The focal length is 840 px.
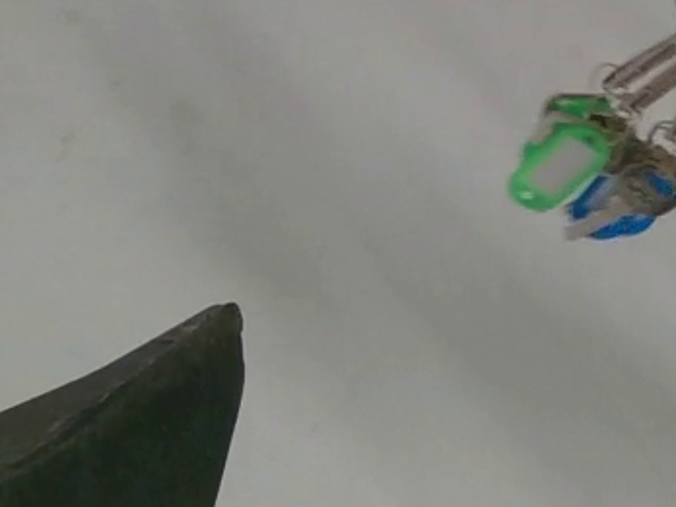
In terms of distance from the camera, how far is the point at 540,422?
44.5cm

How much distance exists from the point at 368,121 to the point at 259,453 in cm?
21.9

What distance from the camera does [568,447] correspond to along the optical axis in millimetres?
443

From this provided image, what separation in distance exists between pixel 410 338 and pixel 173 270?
4.90 inches

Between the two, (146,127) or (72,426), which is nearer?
(72,426)

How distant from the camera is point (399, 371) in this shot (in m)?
0.437

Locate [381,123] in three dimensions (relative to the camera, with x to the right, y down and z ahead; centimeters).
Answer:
(2.9, -8.1, 52.2)

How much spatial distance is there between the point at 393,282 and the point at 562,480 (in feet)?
0.456

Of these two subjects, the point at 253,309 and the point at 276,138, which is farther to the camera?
the point at 276,138

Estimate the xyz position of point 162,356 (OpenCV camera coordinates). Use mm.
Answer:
(-23, 14, 121)

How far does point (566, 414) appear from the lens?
17.82 inches

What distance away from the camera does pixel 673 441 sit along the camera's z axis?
1.522ft

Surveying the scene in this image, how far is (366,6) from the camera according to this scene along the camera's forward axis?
572 millimetres

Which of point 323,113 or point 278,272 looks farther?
point 323,113

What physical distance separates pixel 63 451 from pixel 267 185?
0.382 m

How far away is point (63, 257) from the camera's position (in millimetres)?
416

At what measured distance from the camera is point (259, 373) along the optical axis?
41.4 centimetres

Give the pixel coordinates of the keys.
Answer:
(618, 158)
